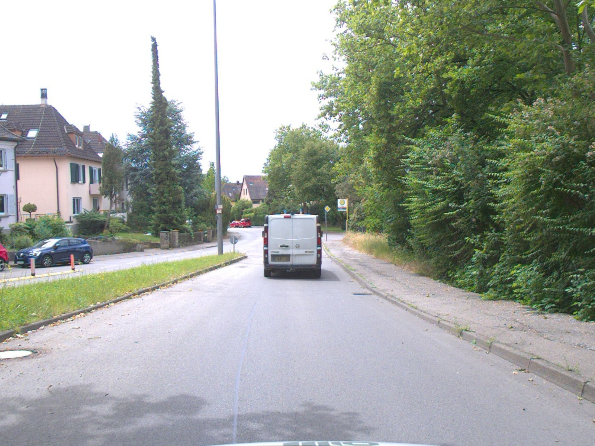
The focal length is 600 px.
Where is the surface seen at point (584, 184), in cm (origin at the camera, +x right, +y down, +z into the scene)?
(458, -59, 956)

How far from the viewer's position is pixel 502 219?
1196 centimetres

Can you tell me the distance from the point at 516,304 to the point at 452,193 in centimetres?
460

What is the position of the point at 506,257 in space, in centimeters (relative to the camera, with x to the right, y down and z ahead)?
(415, 65, 1190)

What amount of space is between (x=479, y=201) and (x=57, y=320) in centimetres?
912

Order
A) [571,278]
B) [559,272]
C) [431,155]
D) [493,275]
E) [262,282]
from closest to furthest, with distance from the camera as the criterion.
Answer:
[571,278]
[559,272]
[493,275]
[431,155]
[262,282]

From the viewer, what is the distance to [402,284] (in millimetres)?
15617

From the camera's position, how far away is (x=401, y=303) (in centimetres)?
1200

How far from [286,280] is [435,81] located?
24.3 feet

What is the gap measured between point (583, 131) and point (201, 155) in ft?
191

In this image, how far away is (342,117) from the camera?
29282mm

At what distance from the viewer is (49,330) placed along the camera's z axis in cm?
866

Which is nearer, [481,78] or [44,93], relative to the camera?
[481,78]

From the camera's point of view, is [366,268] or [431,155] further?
[366,268]

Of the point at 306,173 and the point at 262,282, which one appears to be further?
the point at 306,173

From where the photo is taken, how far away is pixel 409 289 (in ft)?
48.2

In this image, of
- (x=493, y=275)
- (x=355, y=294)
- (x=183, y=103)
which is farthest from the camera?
(x=183, y=103)

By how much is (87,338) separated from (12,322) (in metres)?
1.23

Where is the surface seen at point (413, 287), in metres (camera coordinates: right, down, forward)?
(2.89, 1.54, 14.97)

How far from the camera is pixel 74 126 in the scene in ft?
181

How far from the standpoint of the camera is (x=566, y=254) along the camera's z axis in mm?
9491

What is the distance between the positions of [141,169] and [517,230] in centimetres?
5725

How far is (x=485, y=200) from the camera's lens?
13021 mm
